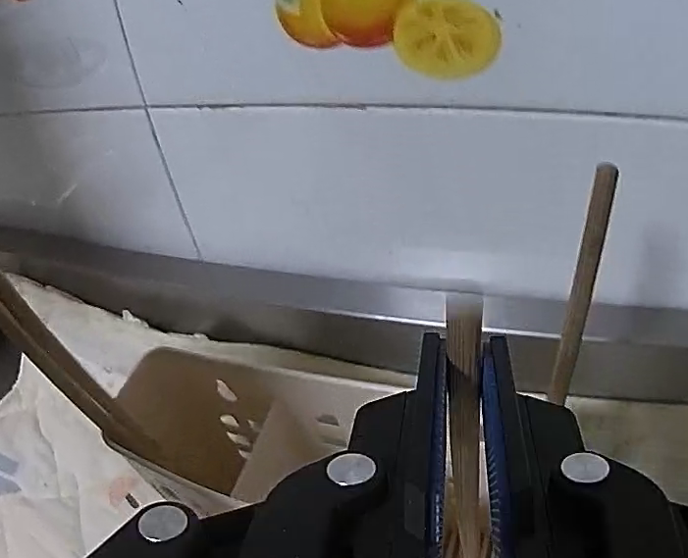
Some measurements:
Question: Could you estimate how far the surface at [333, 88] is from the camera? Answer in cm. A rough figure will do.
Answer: 27 centimeters.

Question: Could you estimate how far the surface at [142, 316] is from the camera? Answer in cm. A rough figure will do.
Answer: 40 centimeters.

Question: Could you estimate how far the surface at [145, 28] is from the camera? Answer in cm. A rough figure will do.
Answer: 28 centimeters.

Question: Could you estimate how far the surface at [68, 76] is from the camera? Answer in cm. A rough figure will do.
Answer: 33 centimeters.

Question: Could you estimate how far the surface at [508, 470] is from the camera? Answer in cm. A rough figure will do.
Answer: 8 centimeters.

